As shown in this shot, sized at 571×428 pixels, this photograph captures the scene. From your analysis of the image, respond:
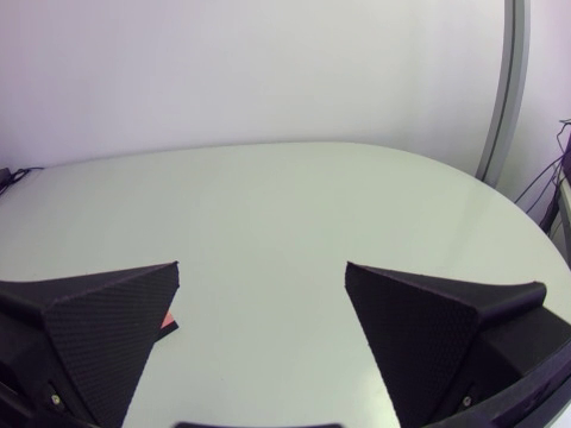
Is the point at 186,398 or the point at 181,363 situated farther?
the point at 181,363

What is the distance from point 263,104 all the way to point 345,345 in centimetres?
59.7

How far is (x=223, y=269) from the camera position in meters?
0.39

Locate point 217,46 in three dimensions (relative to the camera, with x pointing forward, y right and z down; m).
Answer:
(0.560, -0.163, -0.411)

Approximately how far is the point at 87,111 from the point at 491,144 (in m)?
1.14

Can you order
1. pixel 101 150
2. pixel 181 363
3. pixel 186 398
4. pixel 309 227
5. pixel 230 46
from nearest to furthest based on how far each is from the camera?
pixel 186 398
pixel 181 363
pixel 309 227
pixel 230 46
pixel 101 150

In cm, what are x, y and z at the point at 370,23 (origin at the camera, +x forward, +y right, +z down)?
(53.3, 22.5, -47.3)

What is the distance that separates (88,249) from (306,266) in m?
0.40

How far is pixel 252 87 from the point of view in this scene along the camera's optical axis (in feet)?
2.09

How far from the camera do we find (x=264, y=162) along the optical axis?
63.7cm

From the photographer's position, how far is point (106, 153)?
714 millimetres

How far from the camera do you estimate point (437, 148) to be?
76.7 cm

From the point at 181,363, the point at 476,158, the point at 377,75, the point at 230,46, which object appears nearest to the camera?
the point at 181,363

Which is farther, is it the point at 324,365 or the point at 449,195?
the point at 449,195

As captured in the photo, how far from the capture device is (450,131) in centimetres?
73.0

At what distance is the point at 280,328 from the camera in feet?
1.02

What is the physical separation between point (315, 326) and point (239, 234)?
20.1cm

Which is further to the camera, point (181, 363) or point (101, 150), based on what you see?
point (101, 150)

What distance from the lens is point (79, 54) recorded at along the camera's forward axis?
49.9 centimetres

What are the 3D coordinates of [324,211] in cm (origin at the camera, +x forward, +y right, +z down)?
(48.9, 7.0, -0.5)

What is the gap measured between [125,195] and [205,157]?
0.751ft

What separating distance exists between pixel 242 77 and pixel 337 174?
1.114ft

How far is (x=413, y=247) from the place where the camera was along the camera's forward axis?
40.9 centimetres
